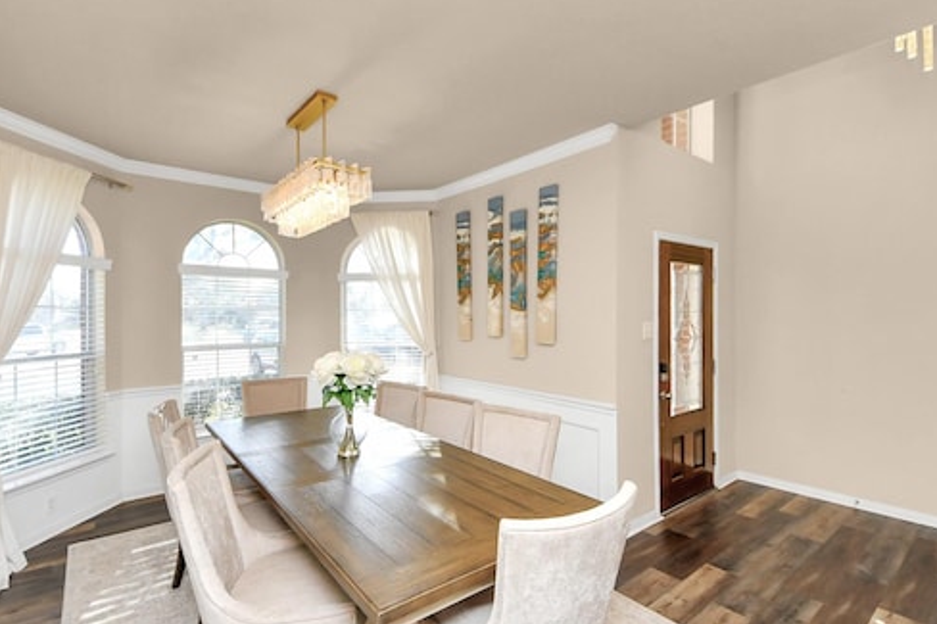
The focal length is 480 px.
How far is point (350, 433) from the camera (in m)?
2.377
